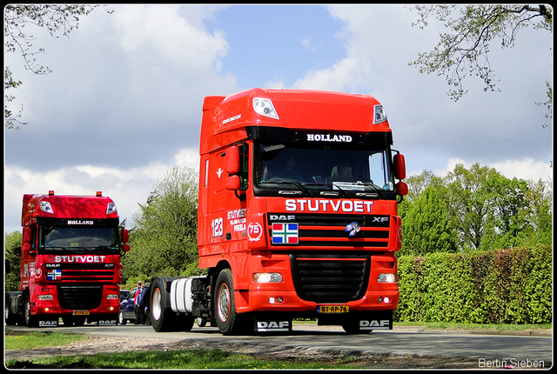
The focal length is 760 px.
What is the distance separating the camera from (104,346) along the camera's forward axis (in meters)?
13.2

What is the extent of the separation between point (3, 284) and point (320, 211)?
5.72 meters

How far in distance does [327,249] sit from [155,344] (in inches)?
134

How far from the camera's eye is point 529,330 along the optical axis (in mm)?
18719

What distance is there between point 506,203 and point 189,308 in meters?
58.7

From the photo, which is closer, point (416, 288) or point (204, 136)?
point (204, 136)

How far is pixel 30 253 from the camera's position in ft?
76.5

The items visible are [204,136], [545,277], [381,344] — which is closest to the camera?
[381,344]

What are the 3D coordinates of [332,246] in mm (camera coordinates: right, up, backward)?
(935, -1042, -13234)

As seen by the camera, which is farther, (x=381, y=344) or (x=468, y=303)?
(x=468, y=303)

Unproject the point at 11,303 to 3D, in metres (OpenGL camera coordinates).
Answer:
(-9.63, -4.19, -27.33)

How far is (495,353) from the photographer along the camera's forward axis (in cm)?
1006

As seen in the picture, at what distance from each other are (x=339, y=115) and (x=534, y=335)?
28.8 ft

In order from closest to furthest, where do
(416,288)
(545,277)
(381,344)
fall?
(381,344)
(545,277)
(416,288)

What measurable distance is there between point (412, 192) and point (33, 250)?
5697 cm

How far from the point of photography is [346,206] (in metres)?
13.2

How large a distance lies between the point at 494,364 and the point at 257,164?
576 centimetres

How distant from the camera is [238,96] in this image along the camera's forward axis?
14.3 meters

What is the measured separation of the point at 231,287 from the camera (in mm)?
13883

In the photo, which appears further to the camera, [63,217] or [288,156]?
[63,217]

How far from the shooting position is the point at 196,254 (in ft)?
163

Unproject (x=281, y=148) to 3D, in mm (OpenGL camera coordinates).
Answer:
(53, 678, -13266)

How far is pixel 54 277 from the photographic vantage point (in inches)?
913
